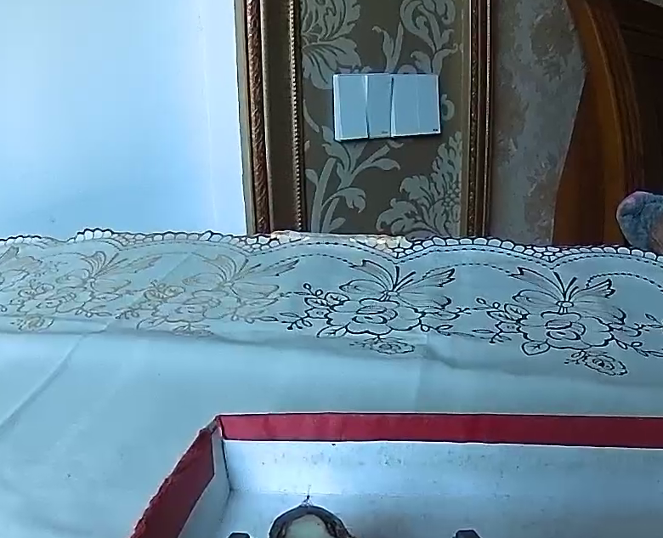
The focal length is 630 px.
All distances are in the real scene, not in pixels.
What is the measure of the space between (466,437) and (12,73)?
0.689m

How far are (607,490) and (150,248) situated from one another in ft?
1.436

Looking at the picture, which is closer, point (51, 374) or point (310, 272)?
point (51, 374)

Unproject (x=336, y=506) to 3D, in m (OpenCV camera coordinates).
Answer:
(0.001, 0.089, 0.228)

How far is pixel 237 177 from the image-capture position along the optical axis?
0.790m

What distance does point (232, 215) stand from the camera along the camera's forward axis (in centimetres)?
81.2

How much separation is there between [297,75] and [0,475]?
64.2 centimetres

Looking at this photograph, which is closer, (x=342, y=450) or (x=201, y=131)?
(x=342, y=450)

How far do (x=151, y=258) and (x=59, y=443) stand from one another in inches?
10.64

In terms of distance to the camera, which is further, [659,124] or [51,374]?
[659,124]

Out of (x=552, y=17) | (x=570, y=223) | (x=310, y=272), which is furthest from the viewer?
(x=570, y=223)

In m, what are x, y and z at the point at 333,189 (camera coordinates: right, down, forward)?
(0.002, -0.108, 0.860)

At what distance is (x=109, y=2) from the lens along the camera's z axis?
2.277 feet

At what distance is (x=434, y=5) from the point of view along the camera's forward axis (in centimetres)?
86.9

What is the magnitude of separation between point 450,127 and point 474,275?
52.9 centimetres

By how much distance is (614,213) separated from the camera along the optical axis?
106.4 cm

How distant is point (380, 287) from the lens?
0.450m

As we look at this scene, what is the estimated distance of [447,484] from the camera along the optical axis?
22.8cm

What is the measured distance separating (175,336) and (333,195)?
511 mm

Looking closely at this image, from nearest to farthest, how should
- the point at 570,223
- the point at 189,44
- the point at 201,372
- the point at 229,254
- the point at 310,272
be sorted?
the point at 201,372 < the point at 310,272 < the point at 229,254 < the point at 189,44 < the point at 570,223

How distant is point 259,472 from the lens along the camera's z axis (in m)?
0.234

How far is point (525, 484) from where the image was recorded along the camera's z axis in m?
0.226

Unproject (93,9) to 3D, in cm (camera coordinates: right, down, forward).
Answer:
(-28.4, -32.5, 68.8)
